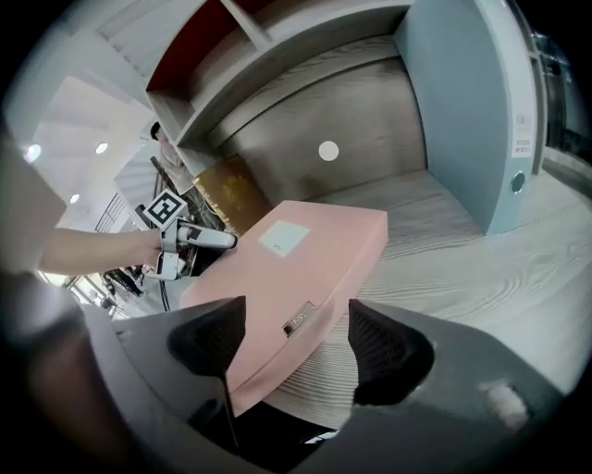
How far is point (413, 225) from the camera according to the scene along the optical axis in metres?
0.18

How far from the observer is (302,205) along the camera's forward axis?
26.6 centimetres

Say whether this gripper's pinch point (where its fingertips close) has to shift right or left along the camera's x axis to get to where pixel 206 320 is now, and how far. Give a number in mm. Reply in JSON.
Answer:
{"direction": "left", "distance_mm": 33}

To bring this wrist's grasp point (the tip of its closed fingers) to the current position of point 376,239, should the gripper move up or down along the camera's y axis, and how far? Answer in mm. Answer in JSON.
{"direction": "up", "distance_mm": 44}

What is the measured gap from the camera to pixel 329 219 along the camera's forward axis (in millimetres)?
199

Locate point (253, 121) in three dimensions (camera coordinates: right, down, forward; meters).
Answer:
(-0.112, -0.300, 0.313)

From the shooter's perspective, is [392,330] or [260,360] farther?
[260,360]

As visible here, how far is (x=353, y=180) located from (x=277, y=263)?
1.096 feet

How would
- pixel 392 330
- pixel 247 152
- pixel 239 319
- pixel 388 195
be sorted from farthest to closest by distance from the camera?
pixel 247 152, pixel 388 195, pixel 239 319, pixel 392 330

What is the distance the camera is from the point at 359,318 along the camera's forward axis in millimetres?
69

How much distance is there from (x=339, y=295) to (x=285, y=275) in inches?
2.34

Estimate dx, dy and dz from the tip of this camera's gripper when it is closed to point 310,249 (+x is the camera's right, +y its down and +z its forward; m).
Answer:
(0.022, -0.036, 0.031)

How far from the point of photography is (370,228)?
157mm

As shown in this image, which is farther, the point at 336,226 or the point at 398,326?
the point at 336,226

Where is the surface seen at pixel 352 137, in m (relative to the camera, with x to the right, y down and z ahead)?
(0.140, -0.230, 0.287)

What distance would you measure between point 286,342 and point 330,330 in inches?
2.62

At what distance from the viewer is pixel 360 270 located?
147mm

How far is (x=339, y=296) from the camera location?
0.431 ft

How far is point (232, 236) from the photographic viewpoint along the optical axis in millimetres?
220

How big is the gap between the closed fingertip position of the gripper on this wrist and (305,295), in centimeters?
2.4

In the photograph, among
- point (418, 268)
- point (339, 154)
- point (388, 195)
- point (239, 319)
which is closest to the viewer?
point (239, 319)

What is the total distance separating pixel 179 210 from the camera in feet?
0.68

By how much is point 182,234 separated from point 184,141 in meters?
0.28

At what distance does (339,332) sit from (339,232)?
12.0 cm

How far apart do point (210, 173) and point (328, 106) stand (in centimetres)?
32.8

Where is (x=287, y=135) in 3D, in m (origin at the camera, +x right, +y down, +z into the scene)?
(-0.021, -0.255, 0.325)

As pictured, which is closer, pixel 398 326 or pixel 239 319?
pixel 398 326
